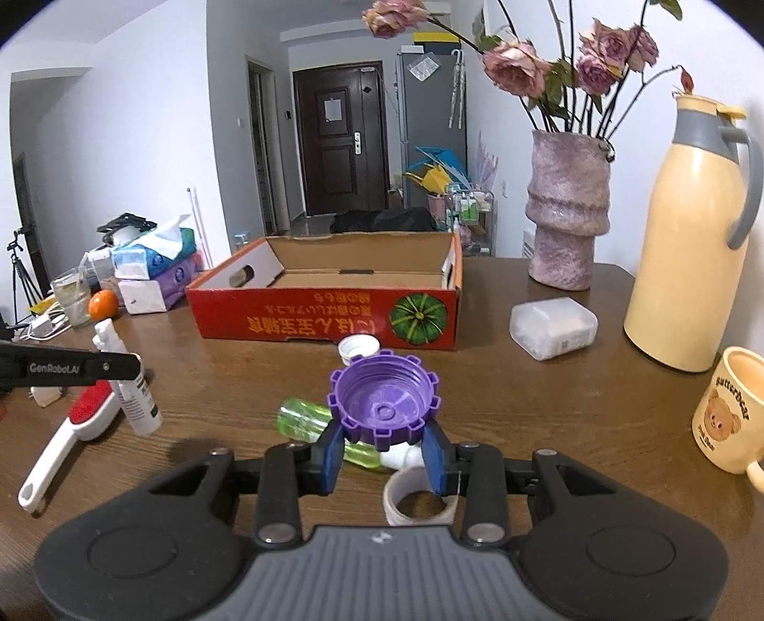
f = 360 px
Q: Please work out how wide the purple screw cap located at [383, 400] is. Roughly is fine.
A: Roughly 47 mm.
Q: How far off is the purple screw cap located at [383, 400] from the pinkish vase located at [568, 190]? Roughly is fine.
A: Roughly 437 mm.
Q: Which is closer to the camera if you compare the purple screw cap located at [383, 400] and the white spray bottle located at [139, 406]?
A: The purple screw cap.
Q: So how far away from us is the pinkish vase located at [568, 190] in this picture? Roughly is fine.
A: Roughly 419 mm.
